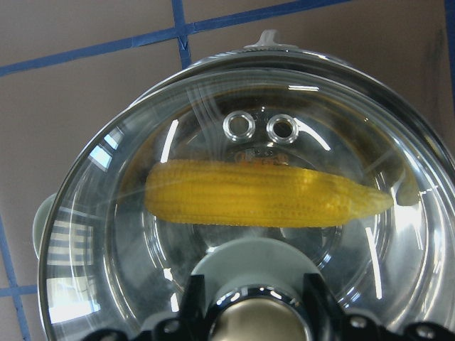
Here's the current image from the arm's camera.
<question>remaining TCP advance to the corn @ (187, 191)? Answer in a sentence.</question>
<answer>The forward distance from the fingertips along the gripper's axis to the corn @ (187, 191) is 7.5 centimeters.</answer>
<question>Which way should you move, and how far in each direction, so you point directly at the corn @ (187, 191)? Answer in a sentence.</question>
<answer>Aiming the tool tip at the corn @ (187, 191) without moving forward requires 4.2 centimeters to the left and 3.7 centimeters up.</answer>
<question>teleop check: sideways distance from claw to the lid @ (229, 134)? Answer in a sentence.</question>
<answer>The side-to-side move that centers the gripper on the lid @ (229, 134) is 1.2 centimeters to the left.</answer>
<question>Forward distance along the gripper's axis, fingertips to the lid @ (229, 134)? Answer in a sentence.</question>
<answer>Depth-wise, along the approach, the lid @ (229, 134) lies in front of the fingers by 8.3 centimeters.</answer>
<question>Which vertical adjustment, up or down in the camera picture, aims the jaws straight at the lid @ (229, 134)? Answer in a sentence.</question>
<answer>To line up on the lid @ (229, 134), the camera view shows the gripper should go up.</answer>
